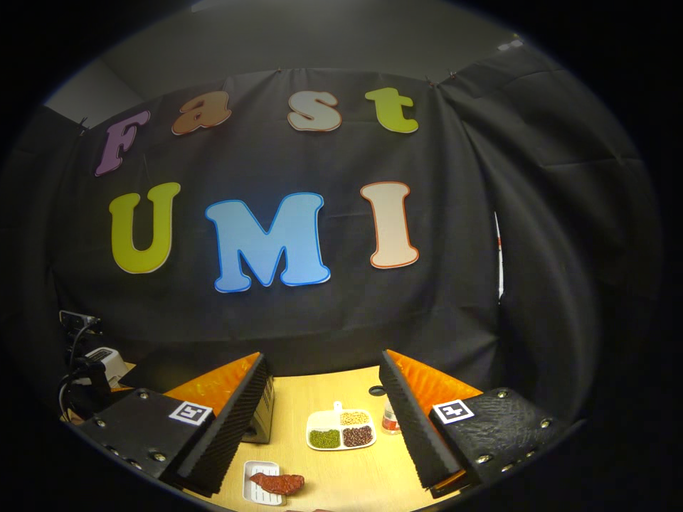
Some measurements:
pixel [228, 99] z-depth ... 22 inches.
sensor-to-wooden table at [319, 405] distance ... 19 inches.
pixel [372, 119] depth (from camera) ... 26 inches.
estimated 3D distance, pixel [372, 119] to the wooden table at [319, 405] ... 40 inches.
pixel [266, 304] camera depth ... 24 inches.
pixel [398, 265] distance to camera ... 26 inches.
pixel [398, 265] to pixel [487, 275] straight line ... 13 inches.
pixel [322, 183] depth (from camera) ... 25 inches.
